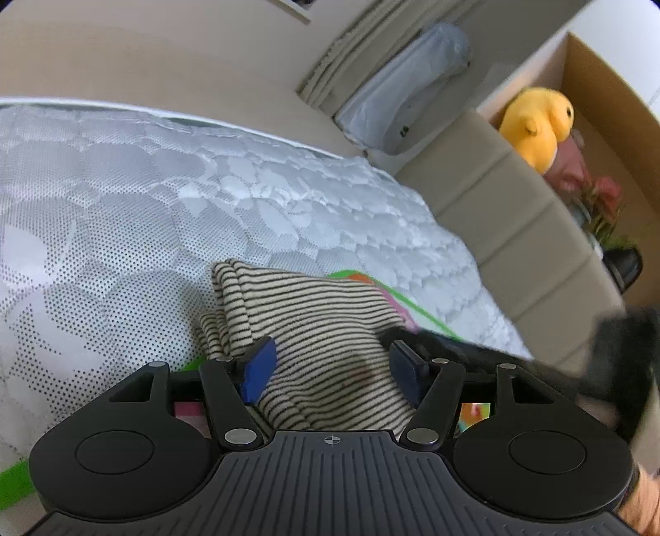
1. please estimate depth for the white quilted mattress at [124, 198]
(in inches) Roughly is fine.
approximately 7 in
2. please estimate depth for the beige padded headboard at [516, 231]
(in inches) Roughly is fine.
approximately 29 in
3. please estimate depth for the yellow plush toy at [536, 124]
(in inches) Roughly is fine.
approximately 28 in
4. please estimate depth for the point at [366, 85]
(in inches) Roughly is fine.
approximately 51 in
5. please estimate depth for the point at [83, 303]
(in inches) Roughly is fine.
approximately 5 in
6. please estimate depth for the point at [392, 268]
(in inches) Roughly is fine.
approximately 17 in
